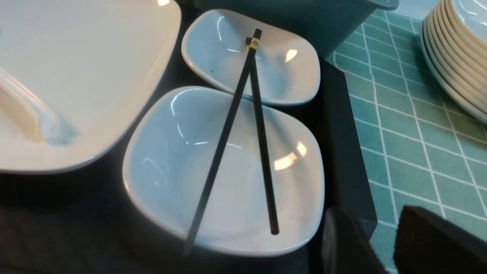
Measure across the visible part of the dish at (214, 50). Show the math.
Real span ≈ 12.3 cm
Opposite edges: (184, 35), (319, 84)
Span in the image = √((319 − 184)² + (84 − 35)²) = 144 px
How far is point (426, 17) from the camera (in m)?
0.49
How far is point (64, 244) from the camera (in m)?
0.18
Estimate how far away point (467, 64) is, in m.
0.38
